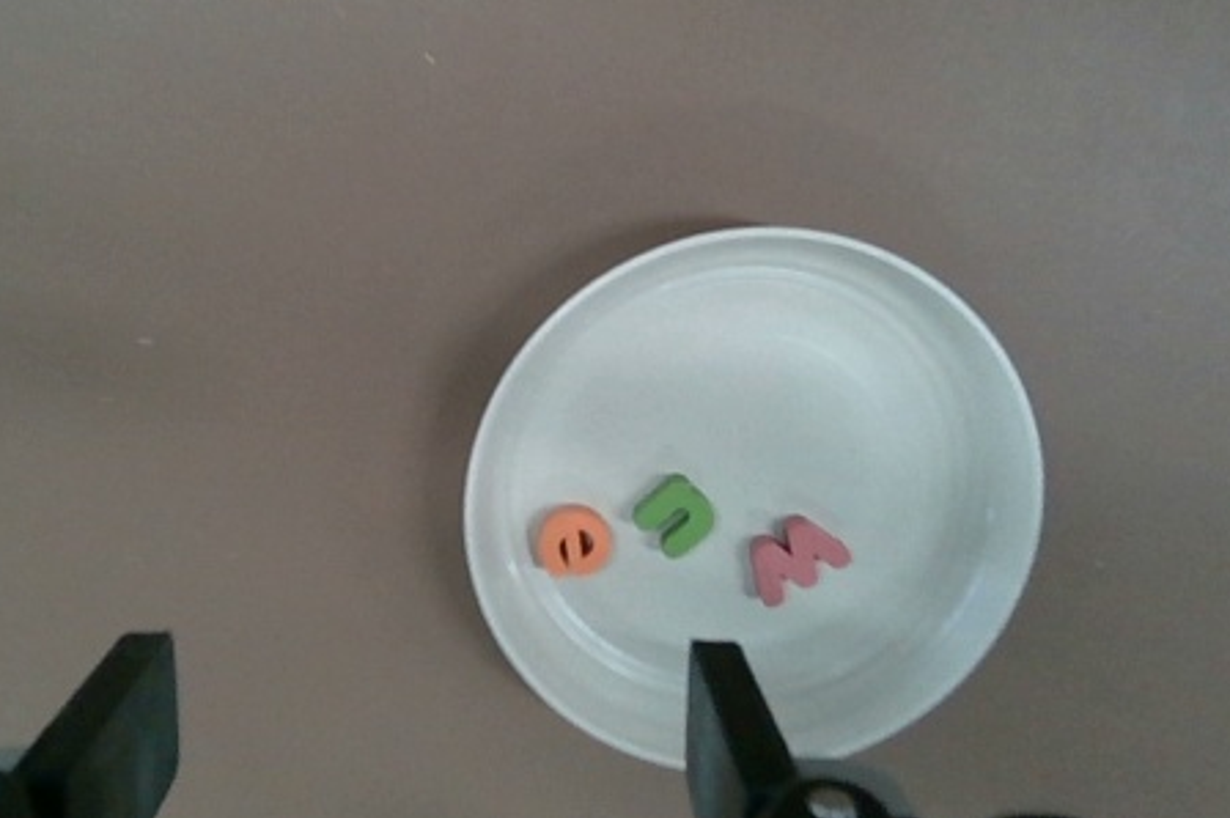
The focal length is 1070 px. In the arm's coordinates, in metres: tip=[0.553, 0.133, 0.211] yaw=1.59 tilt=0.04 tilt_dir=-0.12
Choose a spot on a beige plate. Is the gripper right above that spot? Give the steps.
Beige plate: at (756, 487)
Going straight down, the gripper lands at: (476, 365)
Offset right in the image: about 0.100 m
Offset up in the image: about -0.047 m
Image right, in the arm's axes = (cos(yaw), sin(yaw)) = (cos(1.59), sin(1.59)) = (-0.019, 1.000)
Image up, in the arm's axes = (-sin(yaw), cos(yaw)) = (-1.000, -0.019)
Move = offset right * image right + offset up * image up = 0.100 * (-0.019, 1.000) + (-0.047) * (-1.000, -0.019) = (0.045, 0.101) m
New position = tip + move = (0.553, 0.133) + (0.045, 0.101) = (0.598, 0.234) m
Distance to move = sqrt(0.045^2 + 0.101^2) = 0.111 m
Lined up (within 0.02 m)? 0.111 >= 0.02, so no
